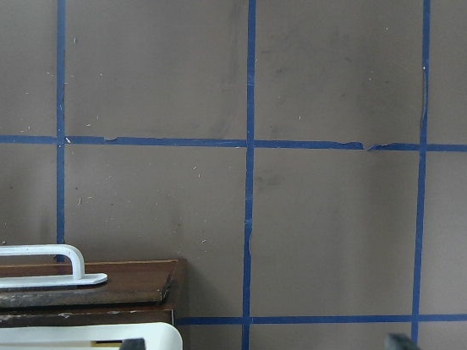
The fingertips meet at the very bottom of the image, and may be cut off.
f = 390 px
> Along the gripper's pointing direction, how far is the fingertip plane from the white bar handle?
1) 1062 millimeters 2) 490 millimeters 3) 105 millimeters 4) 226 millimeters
4) 226 millimeters
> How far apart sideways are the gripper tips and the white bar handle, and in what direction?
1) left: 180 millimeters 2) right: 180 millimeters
1) left: 180 millimeters
